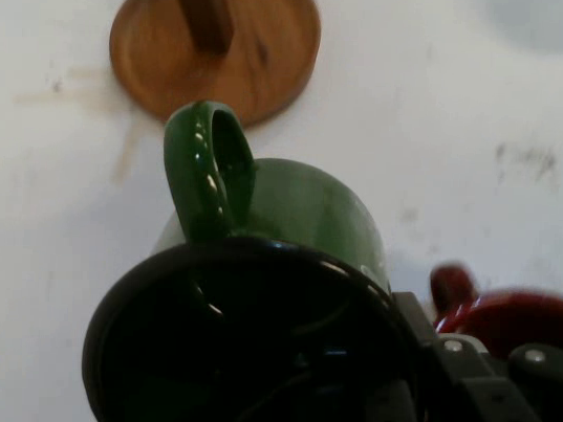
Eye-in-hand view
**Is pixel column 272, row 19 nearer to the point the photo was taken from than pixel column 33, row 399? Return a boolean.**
False

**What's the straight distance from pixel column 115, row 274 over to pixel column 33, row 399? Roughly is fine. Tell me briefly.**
86mm

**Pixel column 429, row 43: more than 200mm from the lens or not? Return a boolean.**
True

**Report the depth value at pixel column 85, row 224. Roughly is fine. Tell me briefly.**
I'd say 415mm.

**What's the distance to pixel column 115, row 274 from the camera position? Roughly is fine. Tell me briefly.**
About 397mm.

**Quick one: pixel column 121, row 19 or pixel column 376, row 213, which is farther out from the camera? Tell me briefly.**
pixel column 121, row 19

